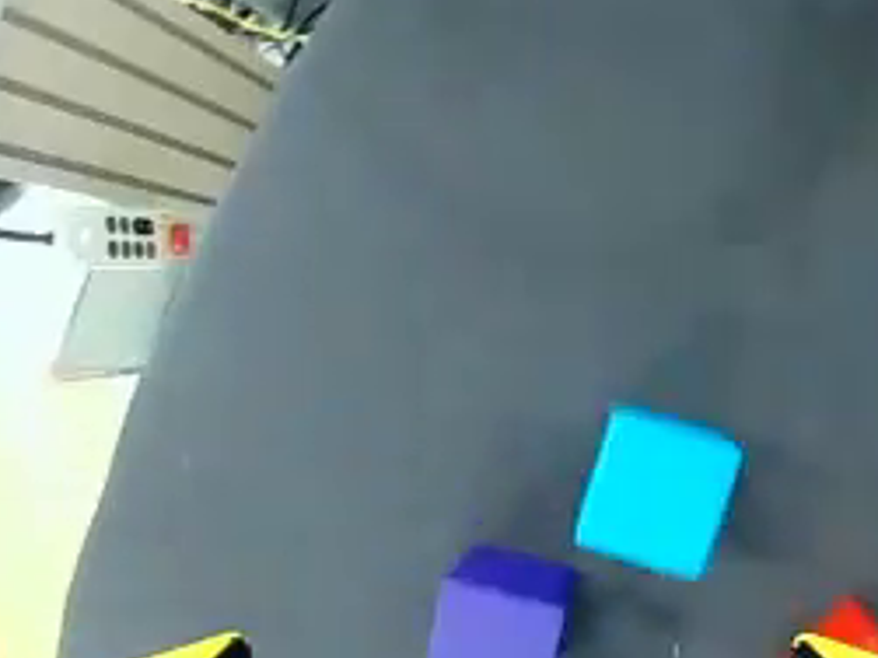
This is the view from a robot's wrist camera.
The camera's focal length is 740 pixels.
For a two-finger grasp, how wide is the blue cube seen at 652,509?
Somewhere near 0.029 m.
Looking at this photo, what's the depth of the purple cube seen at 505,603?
Around 0.162 m.
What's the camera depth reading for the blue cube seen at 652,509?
0.156 m.
